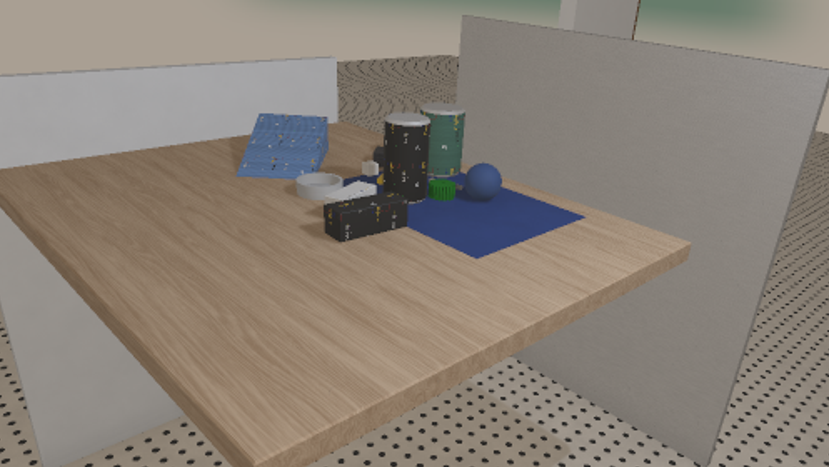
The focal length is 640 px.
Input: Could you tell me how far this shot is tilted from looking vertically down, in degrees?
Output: 67°
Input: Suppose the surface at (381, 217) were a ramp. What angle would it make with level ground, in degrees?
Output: 90°
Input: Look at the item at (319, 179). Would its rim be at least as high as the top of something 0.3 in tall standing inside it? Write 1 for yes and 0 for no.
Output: 1
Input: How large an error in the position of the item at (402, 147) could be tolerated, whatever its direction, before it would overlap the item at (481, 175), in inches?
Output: 2.2 in
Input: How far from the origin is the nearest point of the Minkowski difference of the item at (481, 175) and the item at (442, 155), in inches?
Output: 3.2 in
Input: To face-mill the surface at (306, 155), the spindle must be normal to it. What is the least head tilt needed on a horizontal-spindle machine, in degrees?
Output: 71°
